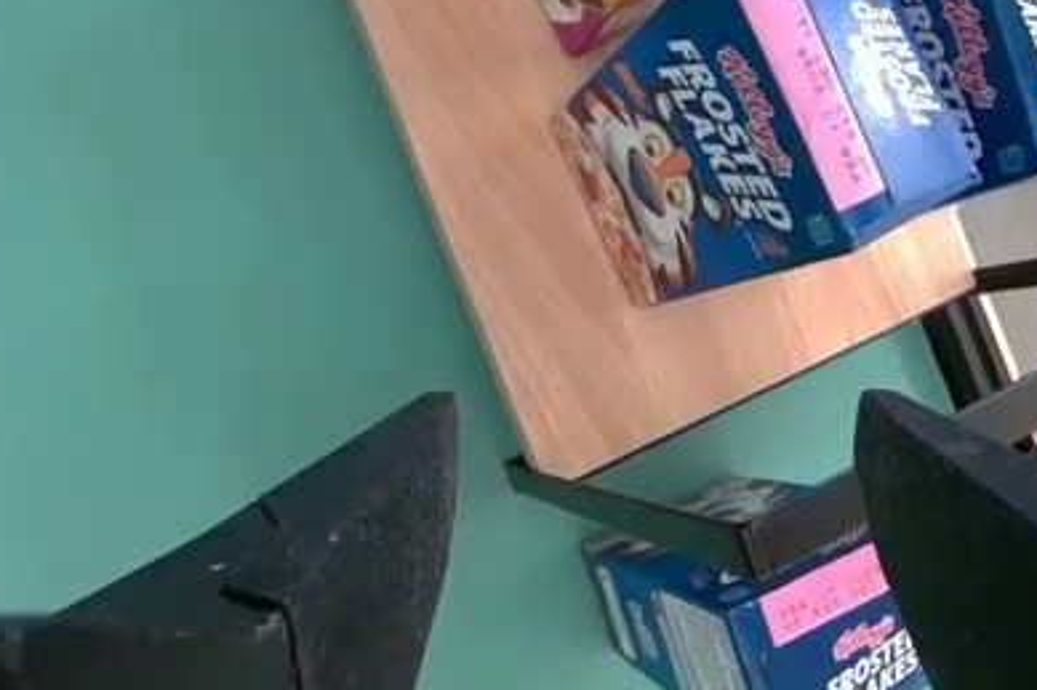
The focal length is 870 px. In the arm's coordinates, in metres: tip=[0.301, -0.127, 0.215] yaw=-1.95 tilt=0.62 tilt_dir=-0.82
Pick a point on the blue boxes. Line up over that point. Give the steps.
Blue boxes: pixel (817, 83)
Going straight down, the gripper lands at: (457, 461)
Gap right in the image ≈ 0.055 m
Gap up in the image ≈ 0.082 m
Image right, in the arm's axes = (cos(yaw), sin(yaw)) = (cos(-1.95), sin(-1.95)) = (-0.370, -0.929)
Image up, in the arm's axes = (-sin(yaw), cos(yaw)) = (0.929, -0.370)
Move = gap right × image right + gap up × image up = 0.055 × (-0.370, -0.929) + 0.082 × (0.929, -0.370) = (0.056, -0.081) m
Target = tip + move = (0.301, -0.127) + (0.056, -0.081) = (0.357, -0.208) m
Length of the move = √(0.056² + (-0.081)²) = 0.098 m
Lined up already (within 0.02 m)? 0.098 ≥ 0.02, so no
